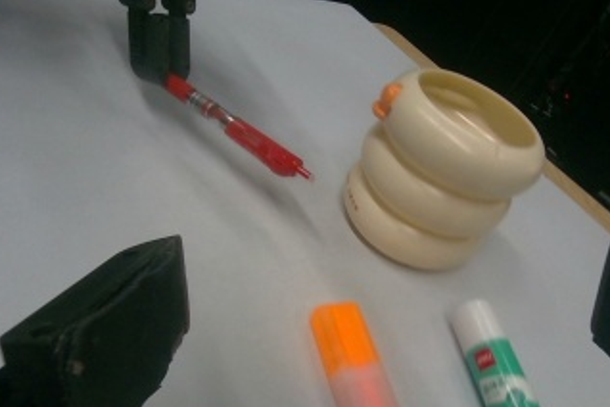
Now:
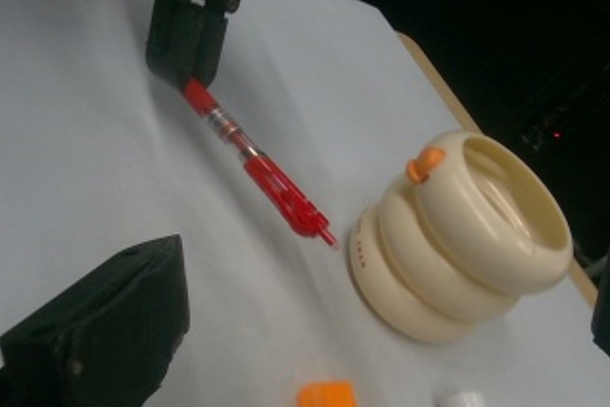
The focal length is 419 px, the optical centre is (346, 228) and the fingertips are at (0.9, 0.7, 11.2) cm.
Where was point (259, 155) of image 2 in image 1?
[235, 120]
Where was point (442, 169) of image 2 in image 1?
[402, 99]
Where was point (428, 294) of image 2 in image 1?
[421, 220]
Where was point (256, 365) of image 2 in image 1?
[268, 300]
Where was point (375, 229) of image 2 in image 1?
[361, 175]
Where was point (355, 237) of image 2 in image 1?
[346, 188]
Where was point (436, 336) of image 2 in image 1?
[440, 262]
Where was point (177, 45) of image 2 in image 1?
[152, 47]
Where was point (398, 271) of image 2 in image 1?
[388, 206]
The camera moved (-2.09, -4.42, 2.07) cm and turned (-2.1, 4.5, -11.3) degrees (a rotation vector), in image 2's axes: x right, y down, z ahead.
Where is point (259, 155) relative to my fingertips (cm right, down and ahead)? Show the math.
Match in image 1: (235, 120)
Lens distortion: small
Without the rotation = (235, 120) rotated by (2.1, -4.5, 11.3) degrees = (224, 77)
Shift in y = 77 − 155 = -78 px
Pixels from centre = 77 − 228 = -151 px
Depth = (focal length × move down − pixels from centre × move ahead) ÷ shift = (419 × (-4.42) − (-151) × 2.07) ÷ (-78) = (-1851.98 − (-312.57)) ÷ (-78) = -1539.41 ÷ (-78) = 19.7 cm
Right of the camera = (x − centre x) × depth ÷ focal length = (259 − 346) × 19.7 ÷ 419 = -4.1 cm
Down from the camera = (y − centre y) × depth ÷ focal length = (155 − 228) × 19.7 ÷ 419 = -3.4 cm
From the fingertips = (right, down, depth) − fingertips = (-4.1, -3.4, 19.7) − (0.9, 0.7, 11.2) = (-5.0, -4.1, 8.5) cm
Between the fingers? no
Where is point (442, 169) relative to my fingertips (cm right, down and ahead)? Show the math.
Match in image 1: (402, 99)
Lens distortion: small
Without the rotation = (402, 99) rotated by (2.1, -4.5, 11.3) degrees = (395, 94)
Shift in y = 94 − 169 = -75 px
Pixels from centre = 94 − 228 = -134 px
Depth = (focal length × move down − pixels from centre × move ahead) ÷ shift = (419 × (-4.42) − (-134) × 2.07) ÷ (-75) = (-1851.98 − (-277.38)) ÷ (-75) = -1574.6 ÷ (-75) = 21.0 cm
Right of the camera = (x − centre x) × depth ÷ focal length = (442 − 346) × 21.0 ÷ 419 = 4.8 cm
Down from the camera = (y − centre y) × depth ÷ focal length = (169 − 228) × 21.0 ÷ 419 = -3.0 cm
From the fingertips = (right, down, depth) − fingertips = (4.8, -3.0, 21.0) − (0.9, 0.7, 11.2) = (3.9, -3.7, 9.8) cm
Between the fingers? no
